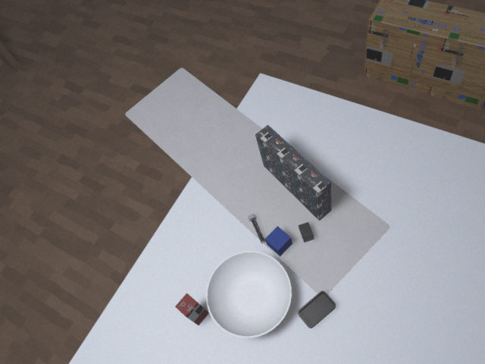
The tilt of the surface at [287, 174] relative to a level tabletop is 90°.
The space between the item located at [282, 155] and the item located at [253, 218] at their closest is 9.2 centimeters.
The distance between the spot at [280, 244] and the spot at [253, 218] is 9.6 centimeters.
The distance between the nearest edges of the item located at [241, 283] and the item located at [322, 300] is 2.7 centimeters.
